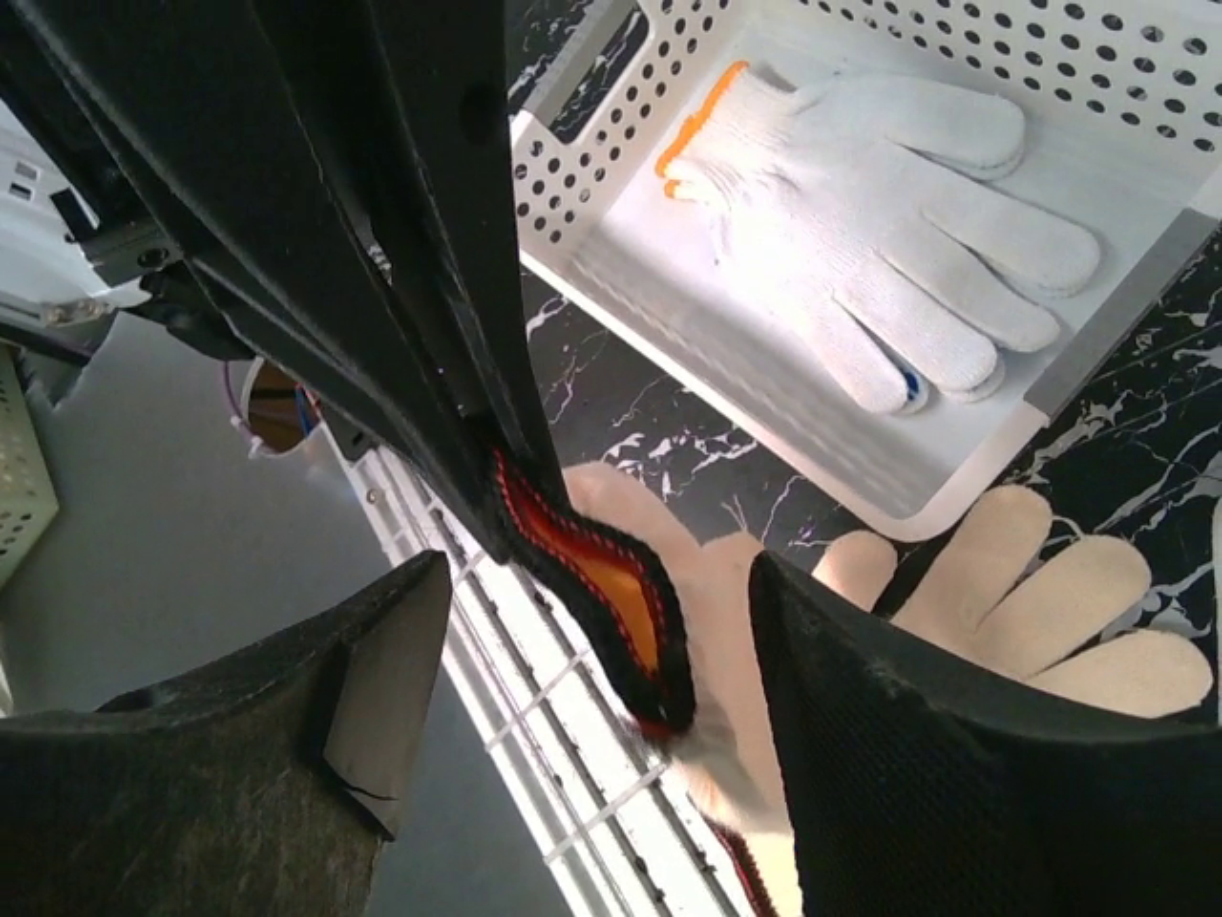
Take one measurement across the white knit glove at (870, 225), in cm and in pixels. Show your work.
Actual span: about 14.4 cm
Edges: (773, 323), (999, 97)
Apparent span = sqrt((999 - 773)^2 + (323 - 97)^2) = 320 px
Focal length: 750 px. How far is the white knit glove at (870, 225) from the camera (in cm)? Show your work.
Distance = focal length * actual span / apparent span = 750 * 14.4 / 320 = 33.8 cm
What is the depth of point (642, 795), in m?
0.373
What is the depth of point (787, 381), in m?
0.379
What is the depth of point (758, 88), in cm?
39.7
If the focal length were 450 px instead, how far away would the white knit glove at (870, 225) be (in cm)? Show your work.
Distance = focal length * actual span / apparent span = 450 * 14.4 / 320 = 20.2 cm
